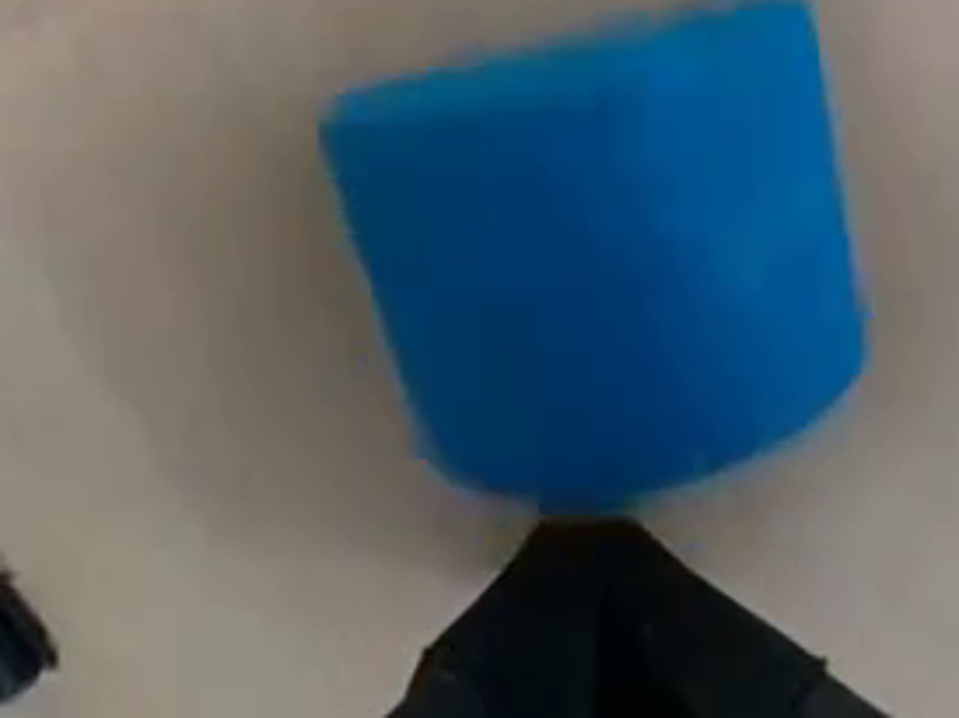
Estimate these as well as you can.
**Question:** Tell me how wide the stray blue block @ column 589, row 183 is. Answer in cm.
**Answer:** 3.6 cm.

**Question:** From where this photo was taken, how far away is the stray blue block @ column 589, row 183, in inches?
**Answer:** 3.1 in.

